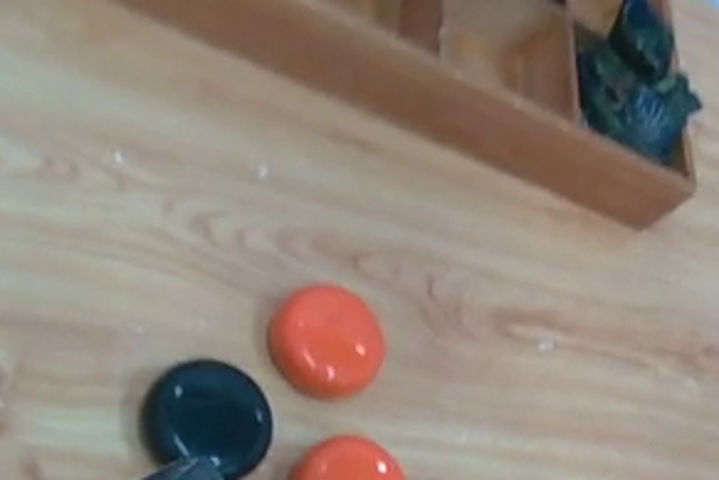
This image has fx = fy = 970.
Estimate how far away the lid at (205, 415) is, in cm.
34.6
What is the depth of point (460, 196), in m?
0.51
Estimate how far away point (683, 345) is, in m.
0.57
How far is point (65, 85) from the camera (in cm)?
39.4
